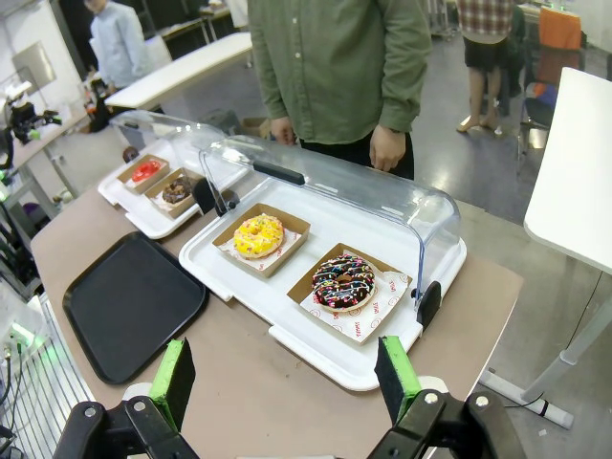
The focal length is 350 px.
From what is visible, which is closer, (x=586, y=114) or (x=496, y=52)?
(x=586, y=114)

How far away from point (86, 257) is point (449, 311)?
0.808 m

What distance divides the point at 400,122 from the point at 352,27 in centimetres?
22.5

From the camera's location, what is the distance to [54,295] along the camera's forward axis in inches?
26.24

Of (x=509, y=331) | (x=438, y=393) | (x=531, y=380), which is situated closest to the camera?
(x=438, y=393)

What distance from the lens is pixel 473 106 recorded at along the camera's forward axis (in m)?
2.233

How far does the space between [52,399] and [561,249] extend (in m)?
1.137

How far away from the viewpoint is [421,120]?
259.1cm

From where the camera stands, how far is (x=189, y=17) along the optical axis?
13.572 ft

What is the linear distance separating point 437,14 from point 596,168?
4579 mm

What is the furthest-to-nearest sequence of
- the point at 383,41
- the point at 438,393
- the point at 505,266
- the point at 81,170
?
the point at 81,170 > the point at 505,266 > the point at 383,41 > the point at 438,393

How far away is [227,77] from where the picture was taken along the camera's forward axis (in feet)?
12.749

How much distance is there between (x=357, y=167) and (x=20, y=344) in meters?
0.996

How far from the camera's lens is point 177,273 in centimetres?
63.9

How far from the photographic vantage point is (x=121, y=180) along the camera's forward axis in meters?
0.945

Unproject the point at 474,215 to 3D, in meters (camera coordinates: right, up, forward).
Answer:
(0.871, 0.108, 1.643)

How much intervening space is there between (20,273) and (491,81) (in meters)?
3.640

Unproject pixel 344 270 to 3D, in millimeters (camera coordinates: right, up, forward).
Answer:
(58, -50, 515)

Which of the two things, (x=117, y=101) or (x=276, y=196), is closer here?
(x=276, y=196)

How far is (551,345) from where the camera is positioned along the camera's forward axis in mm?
1063

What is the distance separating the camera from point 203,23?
4027 mm

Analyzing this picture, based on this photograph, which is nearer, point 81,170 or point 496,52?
point 496,52

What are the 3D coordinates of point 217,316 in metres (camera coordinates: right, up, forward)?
(-0.148, -0.134, 0.552)
